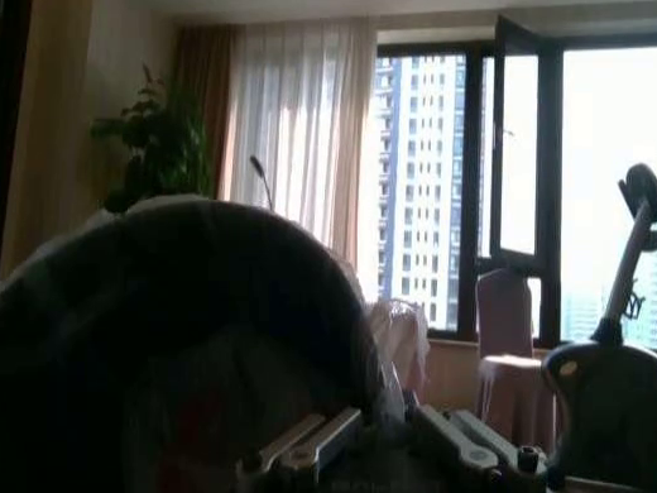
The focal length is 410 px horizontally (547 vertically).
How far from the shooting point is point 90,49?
2831 mm

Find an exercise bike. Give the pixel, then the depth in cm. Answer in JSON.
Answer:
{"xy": [615, 373], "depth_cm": 198.1}

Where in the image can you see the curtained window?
(451, 185)

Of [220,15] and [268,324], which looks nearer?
[268,324]

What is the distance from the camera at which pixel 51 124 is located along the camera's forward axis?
2795mm

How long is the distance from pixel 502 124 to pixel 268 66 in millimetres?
1978

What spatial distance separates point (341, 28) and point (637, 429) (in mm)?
2950

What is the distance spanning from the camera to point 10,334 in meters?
0.203

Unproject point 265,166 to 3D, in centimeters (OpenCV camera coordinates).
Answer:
(-52.2, -50.2, 351.6)

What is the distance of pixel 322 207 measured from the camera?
130.11 inches

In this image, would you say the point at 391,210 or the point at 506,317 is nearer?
the point at 506,317

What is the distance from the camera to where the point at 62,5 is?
287.8cm

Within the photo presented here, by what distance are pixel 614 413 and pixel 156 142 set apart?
2.955m

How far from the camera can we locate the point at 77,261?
217 mm

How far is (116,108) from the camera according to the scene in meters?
3.068

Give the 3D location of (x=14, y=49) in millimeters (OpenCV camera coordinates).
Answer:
(-2052, -962, 2852)

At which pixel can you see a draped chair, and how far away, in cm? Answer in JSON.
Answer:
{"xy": [508, 363], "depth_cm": 242.7}

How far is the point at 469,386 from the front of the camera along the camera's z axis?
294.6cm

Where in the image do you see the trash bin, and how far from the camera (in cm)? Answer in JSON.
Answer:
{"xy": [162, 363], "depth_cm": 23.0}

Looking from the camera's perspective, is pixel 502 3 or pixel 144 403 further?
pixel 502 3

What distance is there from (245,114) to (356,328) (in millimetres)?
3581
